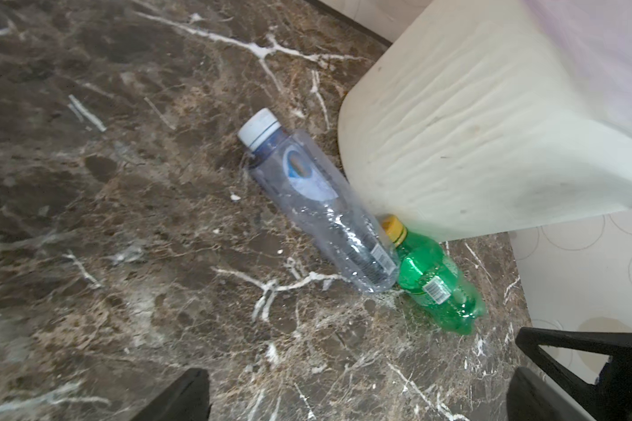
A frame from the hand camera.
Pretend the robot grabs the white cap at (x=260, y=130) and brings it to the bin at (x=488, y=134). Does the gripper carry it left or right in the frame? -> Right
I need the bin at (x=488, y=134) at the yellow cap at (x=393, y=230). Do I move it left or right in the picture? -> Left
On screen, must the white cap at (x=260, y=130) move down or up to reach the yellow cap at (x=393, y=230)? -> Down
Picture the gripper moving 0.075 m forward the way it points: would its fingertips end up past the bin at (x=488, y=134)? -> Nope
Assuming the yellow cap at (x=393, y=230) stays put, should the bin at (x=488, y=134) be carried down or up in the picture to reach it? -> Down
